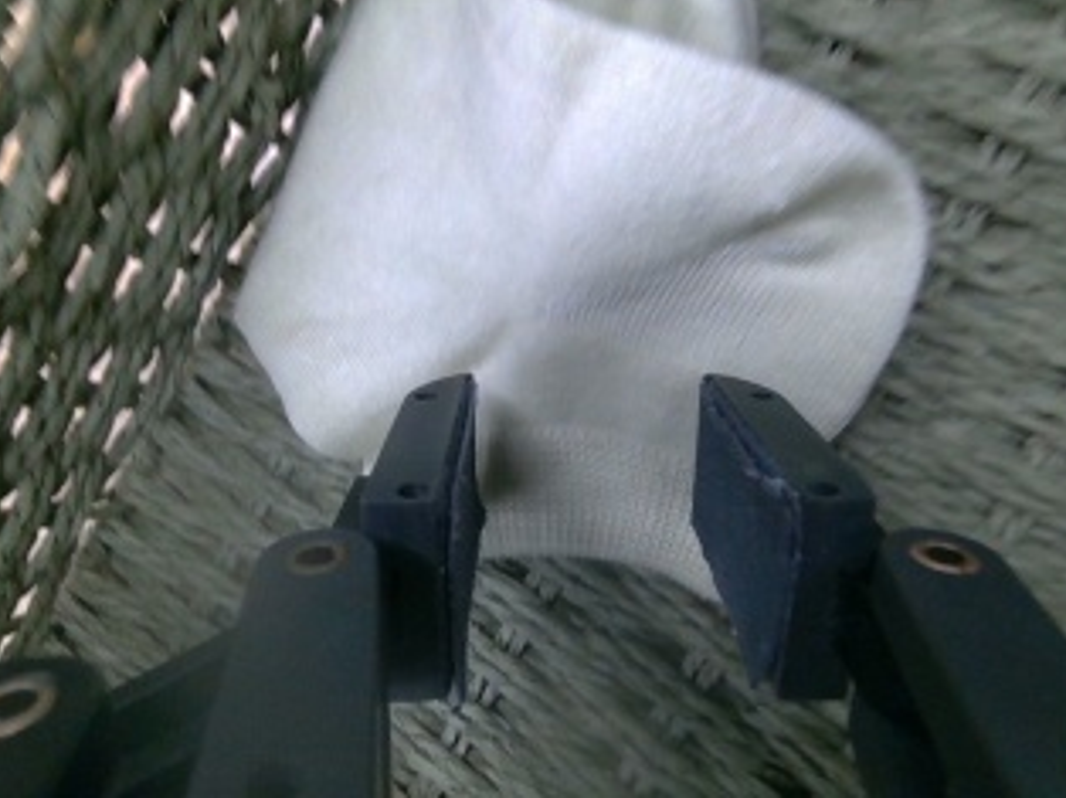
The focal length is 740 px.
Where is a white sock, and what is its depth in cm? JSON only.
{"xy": [572, 252], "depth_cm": 10.5}
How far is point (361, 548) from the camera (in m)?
0.070
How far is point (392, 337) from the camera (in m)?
0.118
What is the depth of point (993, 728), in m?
0.048
